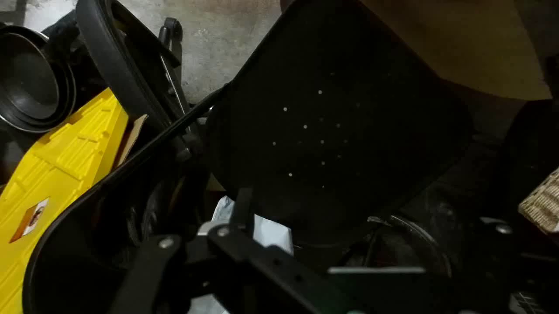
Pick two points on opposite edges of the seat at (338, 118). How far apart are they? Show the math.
Physical span ≈ 39.7 cm
Edge pixels: (256, 204), (407, 48)
Span in the image = √((407 - 256)² + (204 - 48)²) = 217 px
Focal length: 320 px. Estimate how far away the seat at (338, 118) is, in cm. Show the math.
Distance from the camera = focal length · physical span / span in the image = 320 · 39.7 / 217 = 58.5 cm
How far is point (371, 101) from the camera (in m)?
0.56
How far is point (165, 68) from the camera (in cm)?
103.6
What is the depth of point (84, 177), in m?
0.69
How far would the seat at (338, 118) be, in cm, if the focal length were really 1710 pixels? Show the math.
Distance from the camera = focal length · physical span / span in the image = 1710 · 39.7 / 217 = 312.8 cm
